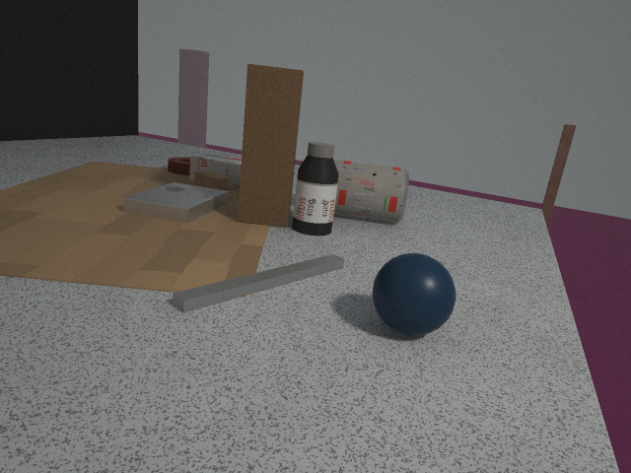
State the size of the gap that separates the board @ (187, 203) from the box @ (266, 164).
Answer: 29 mm
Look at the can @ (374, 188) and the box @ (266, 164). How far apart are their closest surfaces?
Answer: 36 mm
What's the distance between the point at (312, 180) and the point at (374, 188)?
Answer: 106 mm
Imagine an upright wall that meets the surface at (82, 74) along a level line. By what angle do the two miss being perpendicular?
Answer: 90 deg
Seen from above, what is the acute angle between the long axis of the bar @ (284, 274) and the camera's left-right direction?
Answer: 45 deg
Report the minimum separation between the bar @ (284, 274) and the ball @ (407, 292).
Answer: 78 mm
